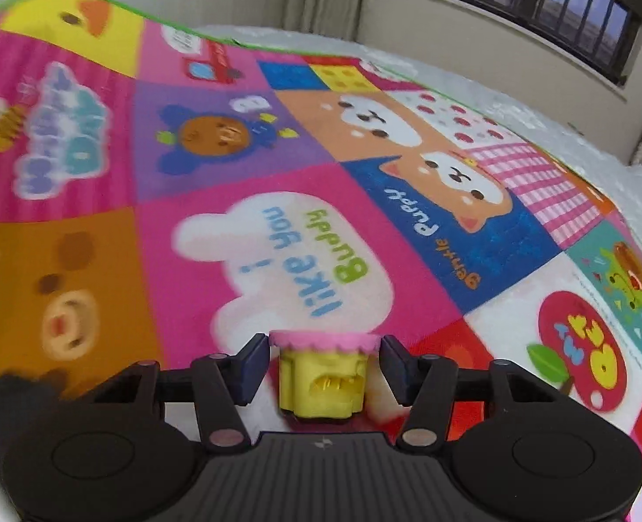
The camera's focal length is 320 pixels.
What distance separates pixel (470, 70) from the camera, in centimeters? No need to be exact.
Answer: 142 centimeters.
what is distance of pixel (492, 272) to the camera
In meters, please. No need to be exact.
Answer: 0.25 meters.
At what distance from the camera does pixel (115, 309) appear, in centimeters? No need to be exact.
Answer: 18 centimeters.
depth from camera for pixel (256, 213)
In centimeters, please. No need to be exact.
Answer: 26 centimeters.
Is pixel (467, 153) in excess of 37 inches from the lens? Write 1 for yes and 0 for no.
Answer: 0
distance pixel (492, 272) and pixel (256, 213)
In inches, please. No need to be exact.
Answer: 8 inches.
